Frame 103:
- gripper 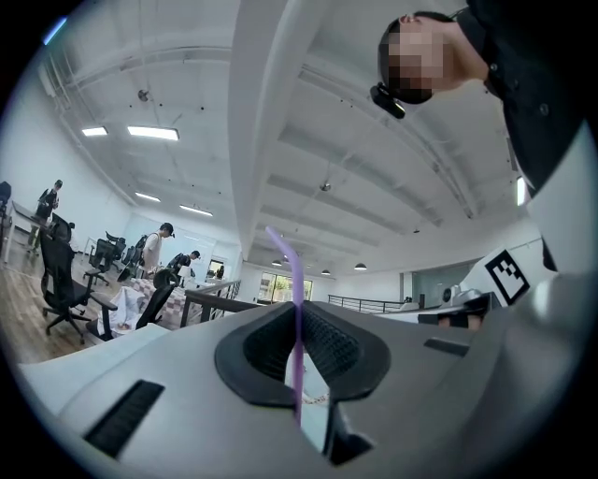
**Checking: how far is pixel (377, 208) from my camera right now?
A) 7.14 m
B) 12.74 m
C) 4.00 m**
C) 4.00 m

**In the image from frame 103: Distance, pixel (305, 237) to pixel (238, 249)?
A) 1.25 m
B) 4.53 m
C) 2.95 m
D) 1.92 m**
C) 2.95 m

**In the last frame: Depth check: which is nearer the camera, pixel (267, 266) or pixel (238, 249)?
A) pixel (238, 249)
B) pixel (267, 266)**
A) pixel (238, 249)

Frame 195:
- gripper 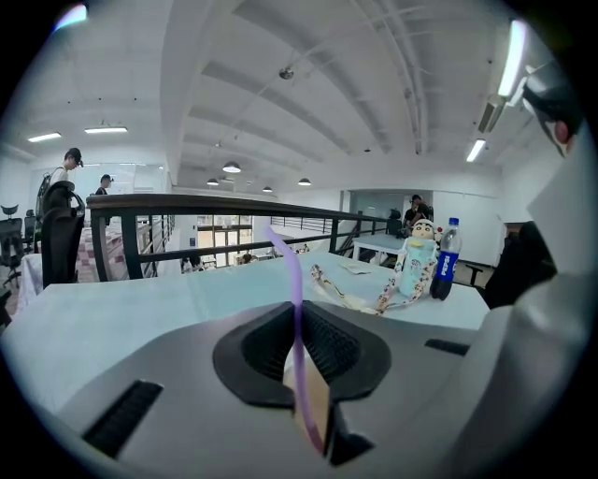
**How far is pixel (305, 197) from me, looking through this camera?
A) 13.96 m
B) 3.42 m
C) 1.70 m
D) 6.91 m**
D) 6.91 m

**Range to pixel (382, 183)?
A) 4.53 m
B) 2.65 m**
A) 4.53 m

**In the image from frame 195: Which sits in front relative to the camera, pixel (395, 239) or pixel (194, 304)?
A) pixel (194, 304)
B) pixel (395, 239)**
A) pixel (194, 304)

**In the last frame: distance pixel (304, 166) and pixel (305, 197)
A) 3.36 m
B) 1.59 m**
B) 1.59 m

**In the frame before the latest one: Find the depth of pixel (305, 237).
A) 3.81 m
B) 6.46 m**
B) 6.46 m

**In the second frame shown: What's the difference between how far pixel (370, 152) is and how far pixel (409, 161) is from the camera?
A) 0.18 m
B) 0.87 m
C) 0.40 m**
B) 0.87 m

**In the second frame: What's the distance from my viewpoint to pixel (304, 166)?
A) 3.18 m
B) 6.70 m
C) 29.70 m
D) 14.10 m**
B) 6.70 m

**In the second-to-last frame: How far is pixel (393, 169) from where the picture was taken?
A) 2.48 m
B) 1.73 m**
A) 2.48 m

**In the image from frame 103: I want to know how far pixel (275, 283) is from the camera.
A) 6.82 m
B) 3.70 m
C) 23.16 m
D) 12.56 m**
A) 6.82 m

